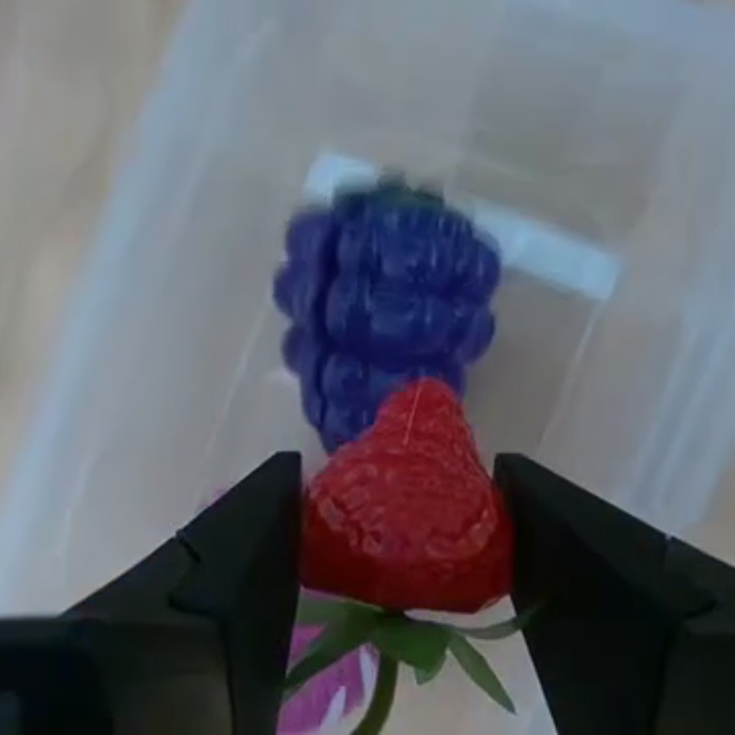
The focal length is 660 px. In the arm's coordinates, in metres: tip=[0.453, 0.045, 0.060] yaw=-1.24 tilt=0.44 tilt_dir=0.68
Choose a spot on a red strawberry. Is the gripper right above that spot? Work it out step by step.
Red strawberry: at (407, 507)
Going straight down, the gripper lands at: (407, 488)
Offset right in the image: about 0.002 m
Offset up in the image: about -0.001 m
Image right, in the arm's axes = (cos(yaw), sin(yaw)) = (cos(-1.24), sin(-1.24)) = (0.325, -0.946)
Image up, in the arm's axes = (-sin(yaw), cos(yaw)) = (0.946, 0.325)
Move = offset right * image right + offset up * image up = 0.002 * (0.325, -0.946) + (-0.001) * (0.946, 0.325) = (0.000, -0.002) m
Target = tip + move = (0.453, 0.045) + (0.000, -0.002) = (0.453, 0.043) m
Distance to move = sqrt(0.000^2 + (-0.002)^2) = 0.002 m
Lined up (within 0.02 m)? 0.002 < 0.02, so yes
